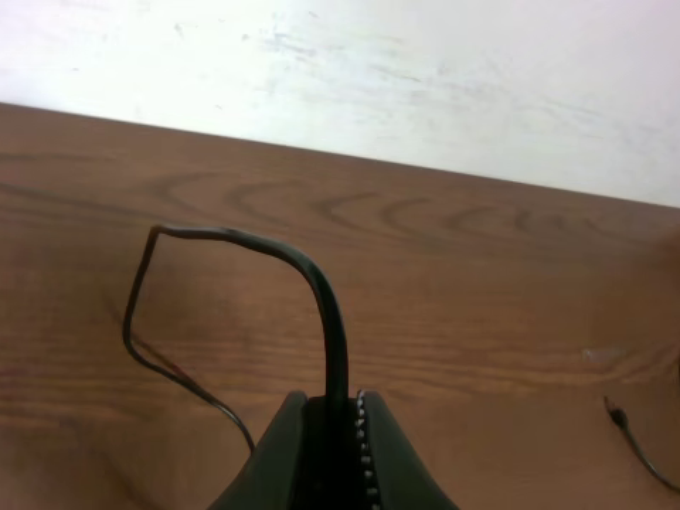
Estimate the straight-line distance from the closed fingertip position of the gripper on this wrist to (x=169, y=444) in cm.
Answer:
34.2

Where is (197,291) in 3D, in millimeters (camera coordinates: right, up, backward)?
(-145, -37, -468)

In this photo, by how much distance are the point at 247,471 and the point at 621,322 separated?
0.763 metres

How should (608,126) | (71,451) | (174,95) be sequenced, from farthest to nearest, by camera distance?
(608,126) → (174,95) → (71,451)

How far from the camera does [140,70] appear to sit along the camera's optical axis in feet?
1.654

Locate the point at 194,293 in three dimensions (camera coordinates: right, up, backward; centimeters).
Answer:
(-14.7, -3.9, -46.4)

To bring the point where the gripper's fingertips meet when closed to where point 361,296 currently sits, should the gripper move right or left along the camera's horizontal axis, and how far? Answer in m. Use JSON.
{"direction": "right", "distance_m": 0.027}

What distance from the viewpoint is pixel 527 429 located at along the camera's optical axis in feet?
1.704

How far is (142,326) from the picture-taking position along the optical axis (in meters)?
0.427

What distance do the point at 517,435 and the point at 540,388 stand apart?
78 millimetres

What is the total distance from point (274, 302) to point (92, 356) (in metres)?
0.178

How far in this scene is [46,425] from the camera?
1.168ft

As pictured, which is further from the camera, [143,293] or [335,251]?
[335,251]

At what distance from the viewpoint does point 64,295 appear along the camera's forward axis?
1.366 ft

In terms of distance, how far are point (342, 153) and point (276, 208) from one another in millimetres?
156

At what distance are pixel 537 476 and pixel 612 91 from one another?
20.92 inches

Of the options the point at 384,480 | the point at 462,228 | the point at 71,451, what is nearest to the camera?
the point at 384,480

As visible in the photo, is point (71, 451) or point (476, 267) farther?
point (476, 267)

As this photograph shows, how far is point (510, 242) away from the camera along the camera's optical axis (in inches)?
27.37

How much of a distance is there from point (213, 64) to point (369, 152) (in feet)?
0.822

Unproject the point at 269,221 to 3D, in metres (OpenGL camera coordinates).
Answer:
(-0.084, 0.040, -0.551)

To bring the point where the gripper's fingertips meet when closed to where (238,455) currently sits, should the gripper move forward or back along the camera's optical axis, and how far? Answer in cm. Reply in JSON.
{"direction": "forward", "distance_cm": 30.0}

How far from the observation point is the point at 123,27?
46.4cm

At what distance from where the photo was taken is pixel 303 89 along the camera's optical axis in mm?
564

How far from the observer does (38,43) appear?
0.461 meters

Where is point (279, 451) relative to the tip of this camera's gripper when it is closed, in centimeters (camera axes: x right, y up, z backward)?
(-0.7, 0.4, 2.7)
